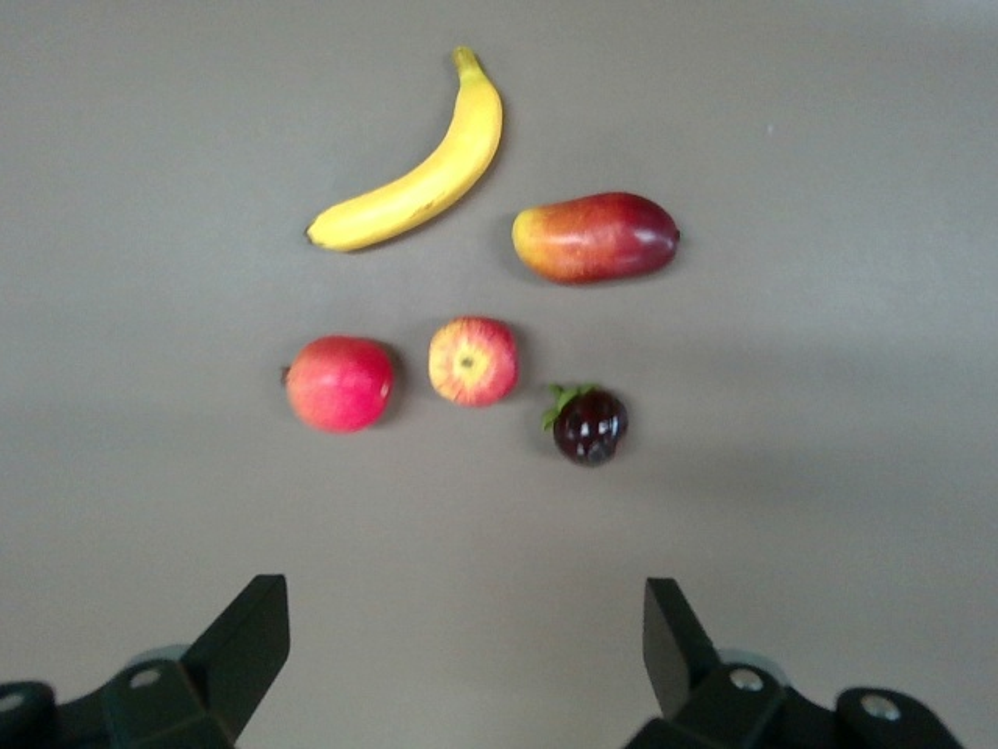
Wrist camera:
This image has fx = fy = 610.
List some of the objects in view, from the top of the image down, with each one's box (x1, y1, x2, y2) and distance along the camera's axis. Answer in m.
- yellow banana: [307, 47, 502, 251], 0.448 m
- red apple: [511, 192, 680, 284], 0.429 m
- red apple: [429, 317, 519, 407], 0.438 m
- red apple: [284, 335, 395, 432], 0.444 m

